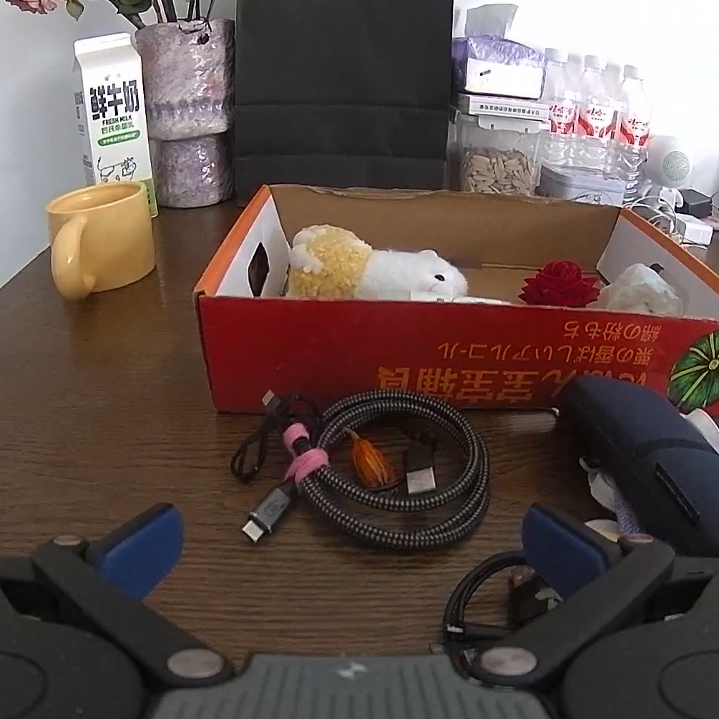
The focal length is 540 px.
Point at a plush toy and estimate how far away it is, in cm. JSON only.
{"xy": [372, 264], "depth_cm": 34.2}
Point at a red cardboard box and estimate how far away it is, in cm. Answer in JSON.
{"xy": [429, 364], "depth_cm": 26.6}
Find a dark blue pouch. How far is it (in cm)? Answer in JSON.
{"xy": [665, 464], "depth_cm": 18.8}
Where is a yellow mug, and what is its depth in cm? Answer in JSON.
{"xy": [100, 246], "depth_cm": 40.0}
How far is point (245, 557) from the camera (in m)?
0.211
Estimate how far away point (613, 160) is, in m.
0.656
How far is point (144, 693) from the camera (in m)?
0.051
